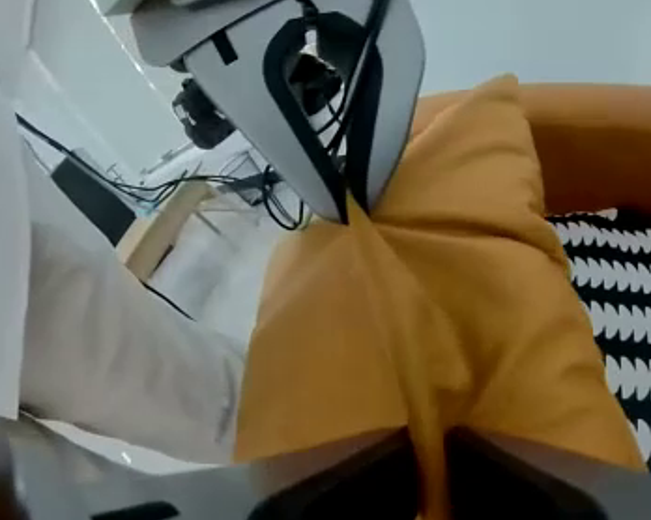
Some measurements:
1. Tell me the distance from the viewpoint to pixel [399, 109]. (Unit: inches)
4.7in.
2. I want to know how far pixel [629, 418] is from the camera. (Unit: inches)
5.4in.
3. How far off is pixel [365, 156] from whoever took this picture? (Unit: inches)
5.1in.
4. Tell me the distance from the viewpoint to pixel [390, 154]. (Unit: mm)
129mm.
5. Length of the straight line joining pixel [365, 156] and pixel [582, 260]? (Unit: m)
0.313m.
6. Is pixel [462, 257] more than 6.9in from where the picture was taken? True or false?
False.
